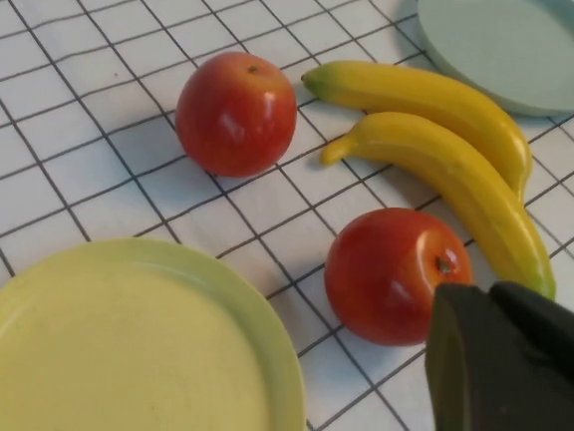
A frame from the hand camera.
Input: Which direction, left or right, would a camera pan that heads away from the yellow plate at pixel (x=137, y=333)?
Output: right
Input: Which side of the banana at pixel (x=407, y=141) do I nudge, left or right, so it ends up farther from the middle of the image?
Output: left
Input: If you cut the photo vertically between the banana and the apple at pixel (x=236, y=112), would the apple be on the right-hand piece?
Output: no
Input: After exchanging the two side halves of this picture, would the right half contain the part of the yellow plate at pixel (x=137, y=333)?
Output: yes
